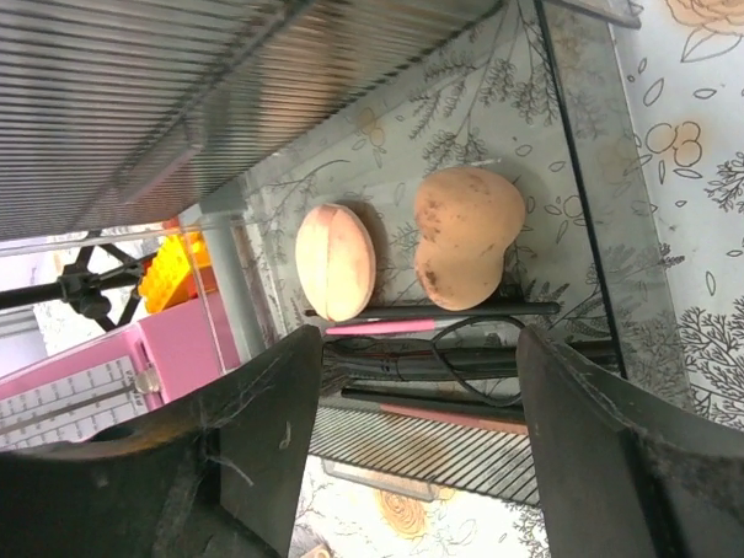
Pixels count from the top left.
Input: From the camera's view, to sweep the peach egg-shaped sponge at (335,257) away from the gripper, do you sweep to the left?
Output: Yes
Input: Which way, left or right, should a helper shove the peach egg-shaped sponge, as seen by the camera, so the gap between it and the gripper shrinks?
Output: Right
